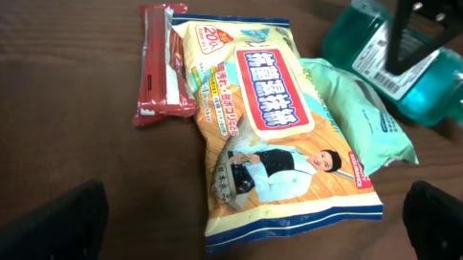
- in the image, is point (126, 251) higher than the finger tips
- No.
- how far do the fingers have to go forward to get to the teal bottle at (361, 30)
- Only counting the approach direction, the teal bottle at (361, 30) is forward of the fingertip plane by 22.6 cm.
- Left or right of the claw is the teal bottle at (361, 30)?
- In the photo, the teal bottle at (361, 30) is found to the right of the gripper.
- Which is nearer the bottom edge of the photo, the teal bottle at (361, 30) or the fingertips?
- The fingertips are closer to the bottom edge than the teal bottle at (361, 30).
